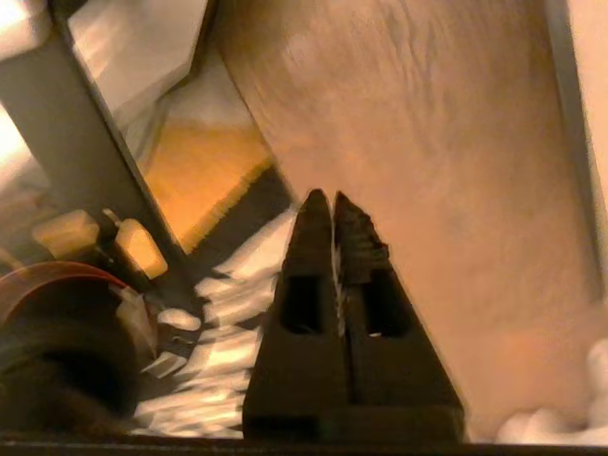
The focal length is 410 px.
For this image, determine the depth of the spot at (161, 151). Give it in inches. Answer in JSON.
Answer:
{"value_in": 26}
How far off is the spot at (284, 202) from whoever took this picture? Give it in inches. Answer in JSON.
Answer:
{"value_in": 26}
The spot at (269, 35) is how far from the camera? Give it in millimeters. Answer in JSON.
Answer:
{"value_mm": 566}
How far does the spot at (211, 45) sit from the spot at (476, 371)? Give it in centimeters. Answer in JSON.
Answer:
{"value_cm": 74}
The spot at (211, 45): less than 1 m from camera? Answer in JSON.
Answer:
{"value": true}
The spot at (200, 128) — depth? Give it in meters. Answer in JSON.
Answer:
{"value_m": 0.63}
